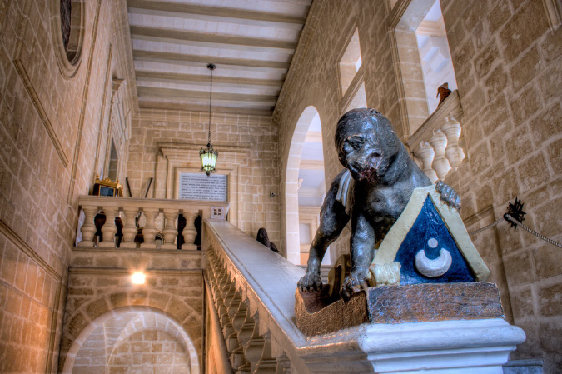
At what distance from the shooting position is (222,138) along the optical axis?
37.2 feet

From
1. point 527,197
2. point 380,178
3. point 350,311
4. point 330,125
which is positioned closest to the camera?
point 350,311

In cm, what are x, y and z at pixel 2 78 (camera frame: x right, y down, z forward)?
(-188, -73, 299)

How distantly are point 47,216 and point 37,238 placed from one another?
1.07ft

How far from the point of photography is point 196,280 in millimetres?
5684

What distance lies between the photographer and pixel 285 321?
1.45 metres

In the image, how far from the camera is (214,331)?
10.7 feet

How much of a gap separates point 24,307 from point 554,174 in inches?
162

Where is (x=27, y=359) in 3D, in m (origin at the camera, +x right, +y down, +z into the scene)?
(-2.22, 1.51, 3.91)

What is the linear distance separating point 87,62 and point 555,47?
5.24 m

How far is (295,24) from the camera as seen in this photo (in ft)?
29.1

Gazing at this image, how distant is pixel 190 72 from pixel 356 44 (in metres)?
4.48

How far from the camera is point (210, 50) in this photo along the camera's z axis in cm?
944

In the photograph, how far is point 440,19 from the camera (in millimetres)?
8617

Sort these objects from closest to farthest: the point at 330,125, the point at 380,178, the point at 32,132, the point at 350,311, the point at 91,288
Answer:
the point at 350,311 → the point at 380,178 → the point at 32,132 → the point at 91,288 → the point at 330,125

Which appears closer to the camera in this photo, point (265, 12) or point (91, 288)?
point (91, 288)

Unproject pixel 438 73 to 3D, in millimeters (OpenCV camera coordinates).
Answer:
(3556, -2559, 10062)

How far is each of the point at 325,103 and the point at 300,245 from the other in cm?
929

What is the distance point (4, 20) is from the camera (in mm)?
3010

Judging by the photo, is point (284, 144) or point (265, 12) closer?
point (265, 12)

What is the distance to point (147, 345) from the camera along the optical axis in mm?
8586

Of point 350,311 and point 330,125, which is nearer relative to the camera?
point 350,311

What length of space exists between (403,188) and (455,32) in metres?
3.34
